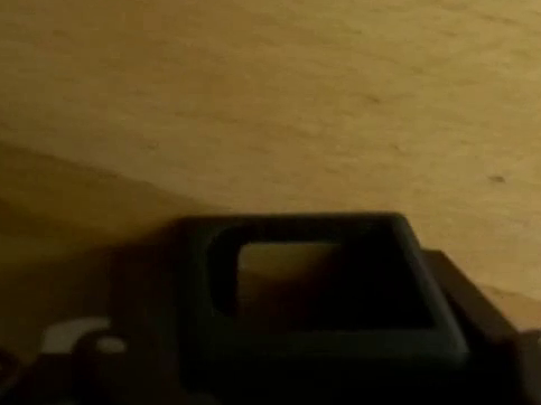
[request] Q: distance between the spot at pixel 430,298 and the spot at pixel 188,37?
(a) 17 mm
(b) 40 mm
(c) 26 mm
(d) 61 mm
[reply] d
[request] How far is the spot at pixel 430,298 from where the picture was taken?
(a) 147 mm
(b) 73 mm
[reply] a
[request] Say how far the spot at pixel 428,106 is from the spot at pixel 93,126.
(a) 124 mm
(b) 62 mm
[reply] b
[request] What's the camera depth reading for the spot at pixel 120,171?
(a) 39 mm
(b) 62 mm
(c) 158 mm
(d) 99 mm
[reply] c
